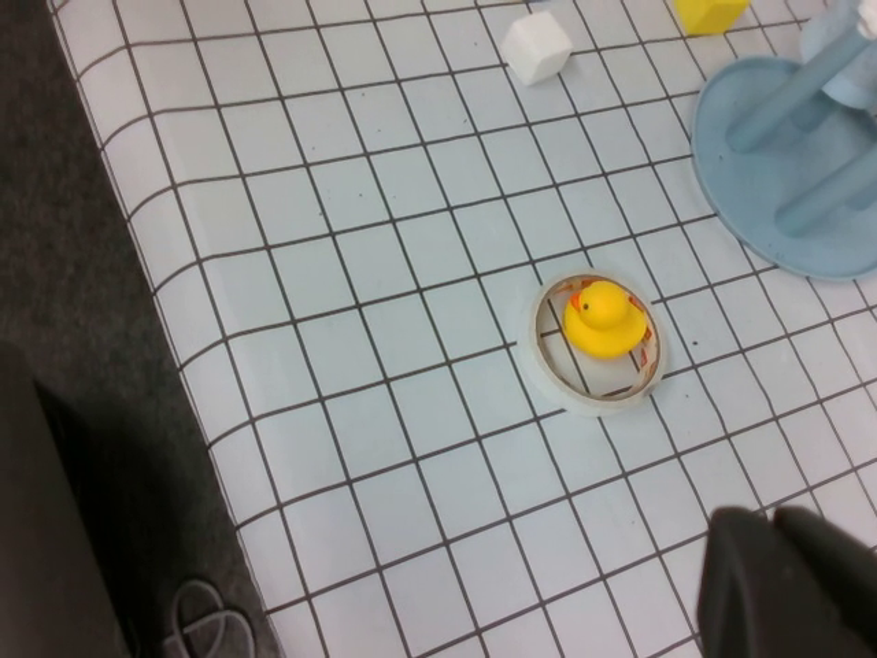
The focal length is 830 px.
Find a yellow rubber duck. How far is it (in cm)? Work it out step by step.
Location: (604, 322)
Endpoints: (575, 293), (631, 349)
Size in pixels = √((631 − 575)² + (349 − 293)²) = 79 px
True size ≈ 4.8 cm
Distance from the camera = focal length × true size ÷ size in pixels = 830 × 4.8 ÷ 79 = 50.4 cm
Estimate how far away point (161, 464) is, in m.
1.154
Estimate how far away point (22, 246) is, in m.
1.193
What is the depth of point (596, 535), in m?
0.467
